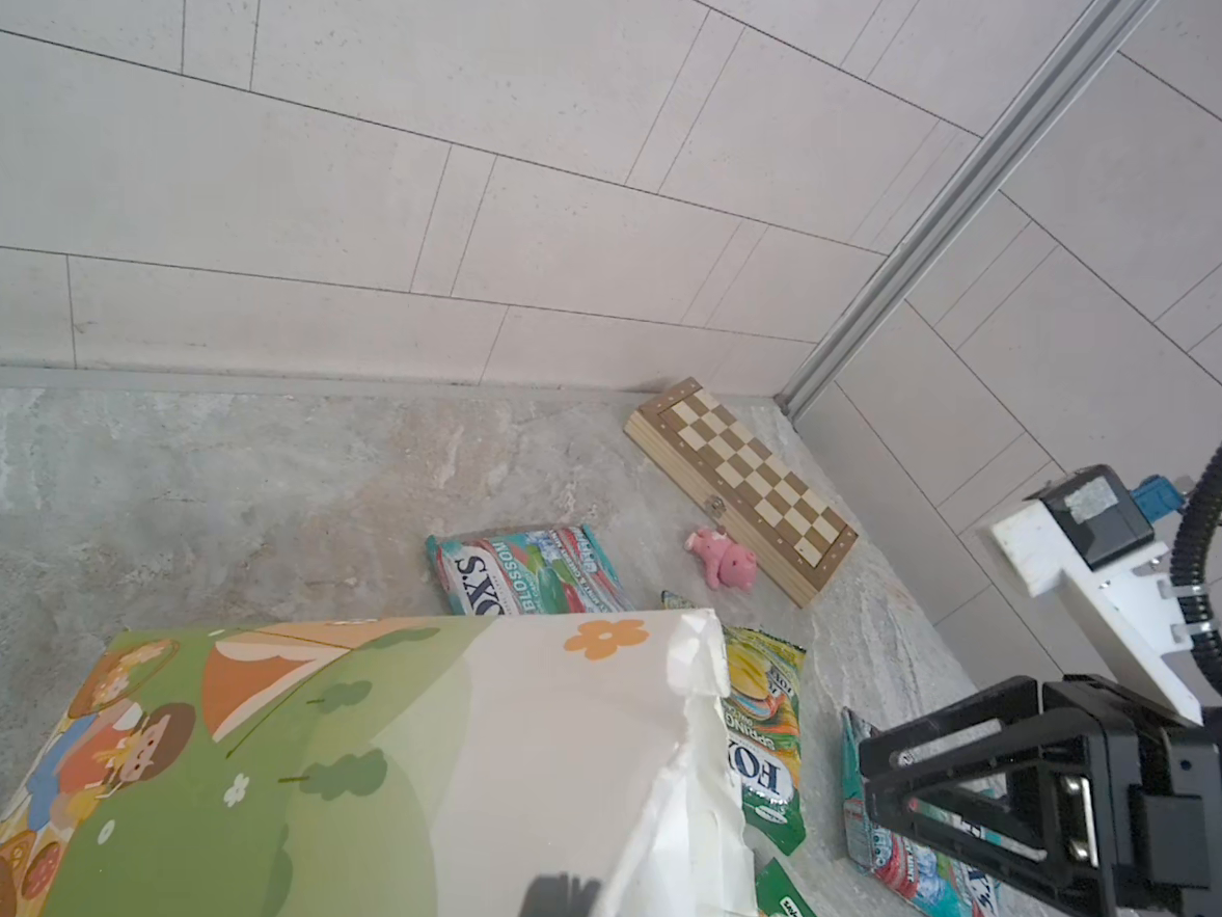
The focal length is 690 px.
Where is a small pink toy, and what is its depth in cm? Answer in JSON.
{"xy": [725, 560], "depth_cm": 63.7}
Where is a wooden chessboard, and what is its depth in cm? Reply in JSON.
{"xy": [704, 448], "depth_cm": 70.9}
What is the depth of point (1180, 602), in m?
0.260
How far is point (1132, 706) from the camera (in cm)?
26.5
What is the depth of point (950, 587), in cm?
80.7
